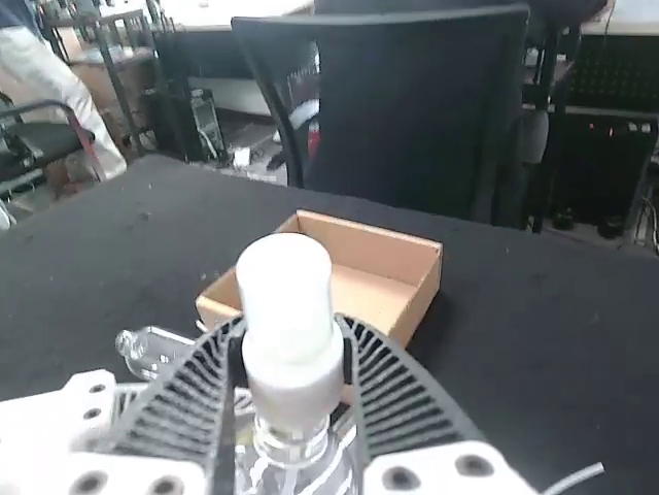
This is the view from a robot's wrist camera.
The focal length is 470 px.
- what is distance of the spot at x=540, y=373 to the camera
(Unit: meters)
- 0.322 meters
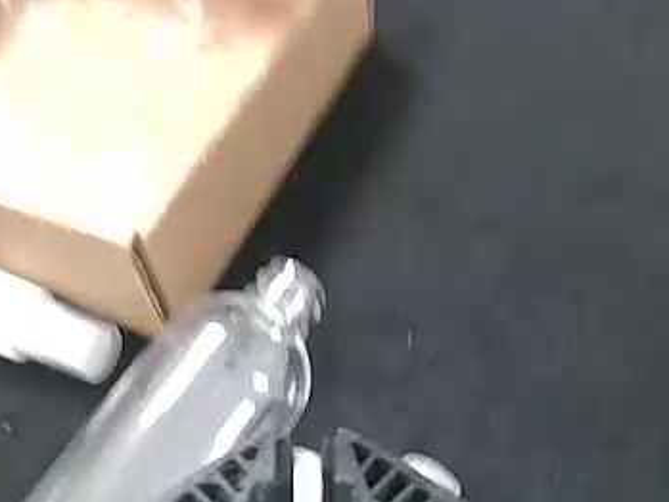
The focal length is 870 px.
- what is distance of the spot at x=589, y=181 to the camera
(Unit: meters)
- 0.260 meters
